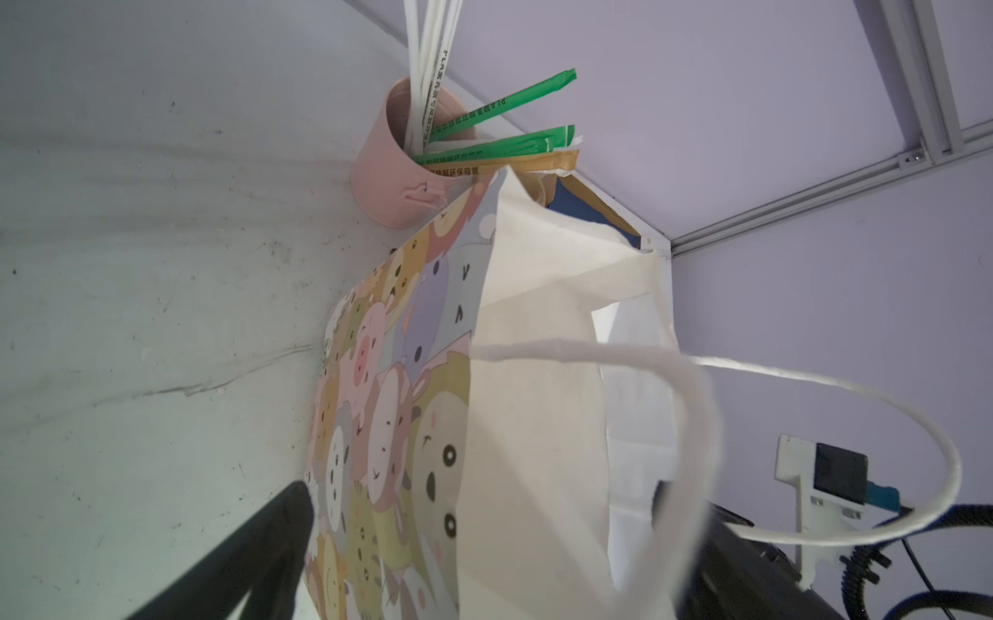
What movement along the gripper's own three axes takes its tips to the pink mug?
(1) 8.0 cm to the left, 2.8 cm up, 28.5 cm forward
(2) 8.0 cm to the right, 2.8 cm up, 28.5 cm forward
(3) 8.0 cm to the right, 2.8 cm down, 28.5 cm forward
(4) 8.0 cm to the left, 2.8 cm down, 28.5 cm forward
Answer:
(1)
Measure the gap from the fingertips to the bag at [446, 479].
(1) 2.0 cm
(2) 6.8 cm
(3) 3.7 cm
(4) 12.6 cm
Answer:
(1)
